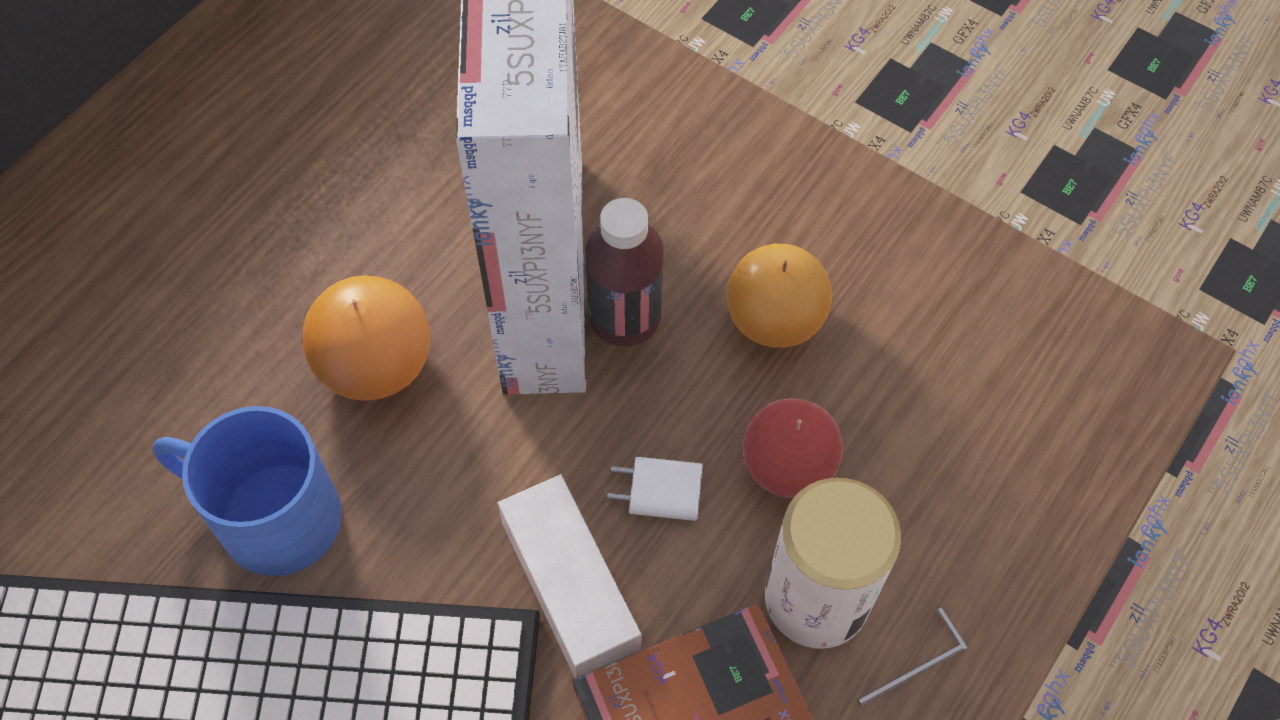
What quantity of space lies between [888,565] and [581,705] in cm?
20.8

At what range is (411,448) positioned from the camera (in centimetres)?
91.3

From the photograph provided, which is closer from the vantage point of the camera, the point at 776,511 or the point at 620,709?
the point at 620,709

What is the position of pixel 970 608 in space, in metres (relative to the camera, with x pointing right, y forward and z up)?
(0.209, 0.863, -0.157)

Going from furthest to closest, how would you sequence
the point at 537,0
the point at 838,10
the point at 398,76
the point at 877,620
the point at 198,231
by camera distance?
1. the point at 838,10
2. the point at 398,76
3. the point at 198,231
4. the point at 877,620
5. the point at 537,0

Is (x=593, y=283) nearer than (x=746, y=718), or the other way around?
(x=746, y=718)

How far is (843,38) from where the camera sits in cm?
221.8

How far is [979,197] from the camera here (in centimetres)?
207.1

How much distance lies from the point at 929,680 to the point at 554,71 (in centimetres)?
43.4

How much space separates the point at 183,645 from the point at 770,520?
1.228 ft

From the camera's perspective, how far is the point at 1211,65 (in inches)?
86.47

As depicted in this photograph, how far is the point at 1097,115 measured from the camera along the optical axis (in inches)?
84.53

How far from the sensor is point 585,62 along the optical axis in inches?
42.15

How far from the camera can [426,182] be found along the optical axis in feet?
3.331

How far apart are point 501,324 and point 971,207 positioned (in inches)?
14.91

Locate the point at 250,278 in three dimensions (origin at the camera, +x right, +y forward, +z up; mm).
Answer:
(-278, 975, 58)

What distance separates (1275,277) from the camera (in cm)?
200.7
